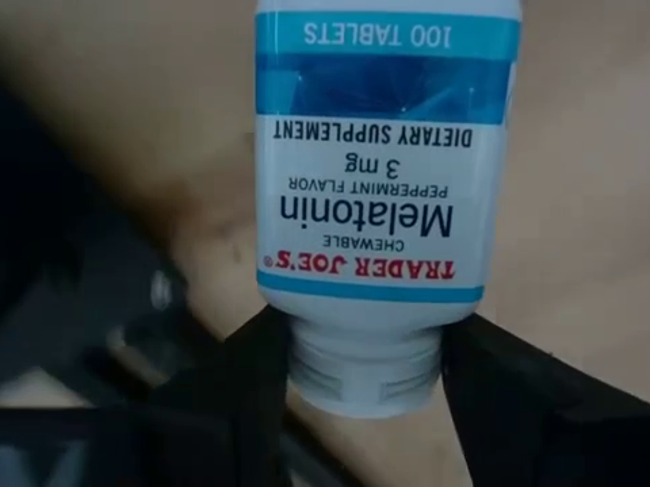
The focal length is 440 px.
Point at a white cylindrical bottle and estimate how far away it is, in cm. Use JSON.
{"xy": [386, 72], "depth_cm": 7.4}
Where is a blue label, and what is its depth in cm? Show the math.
Pixel: (309, 33)
Edges: (256, 30), (517, 39)
Size in pixels = √((517 − 256)² + (39 − 30)²) = 261 px
Real size ≈ 4.5 cm
Depth = focal length × real size / size in pixels = 440 × 4.5 / 261 = 7.6 cm
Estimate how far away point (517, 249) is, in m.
0.189
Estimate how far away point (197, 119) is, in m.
0.156
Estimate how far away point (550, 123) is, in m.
0.157
